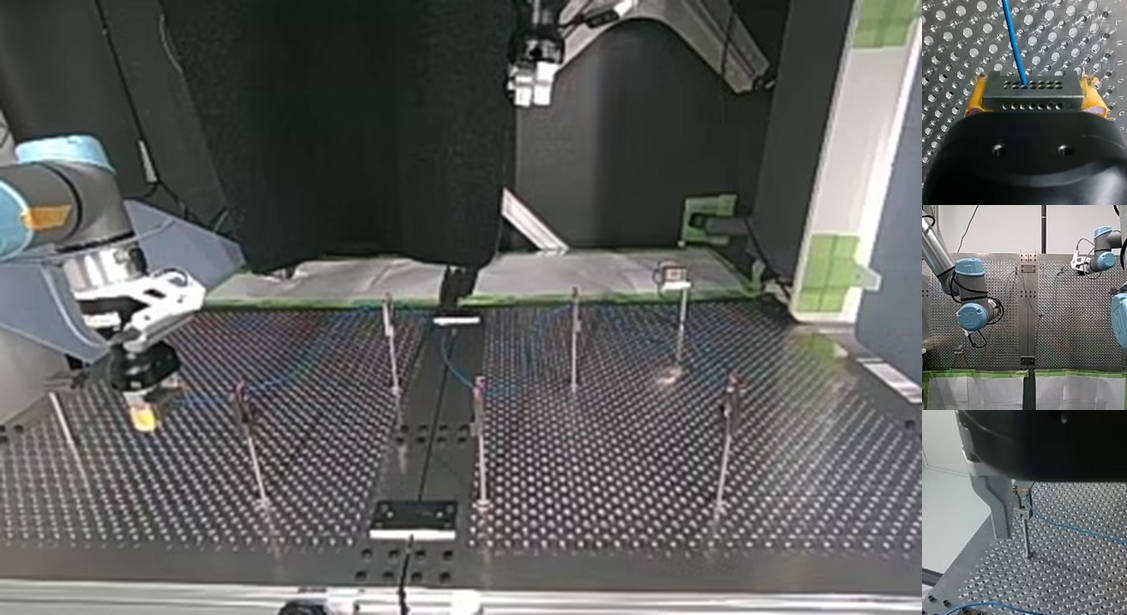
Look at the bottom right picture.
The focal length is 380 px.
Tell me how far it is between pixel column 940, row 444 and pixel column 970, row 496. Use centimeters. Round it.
34 centimeters
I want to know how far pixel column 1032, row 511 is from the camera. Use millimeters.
679 millimeters
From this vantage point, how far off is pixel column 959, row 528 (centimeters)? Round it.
191 centimeters
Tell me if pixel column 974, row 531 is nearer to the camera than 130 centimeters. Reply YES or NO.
NO
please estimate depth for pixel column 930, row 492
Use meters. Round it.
2.16 meters
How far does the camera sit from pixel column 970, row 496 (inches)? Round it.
83 inches
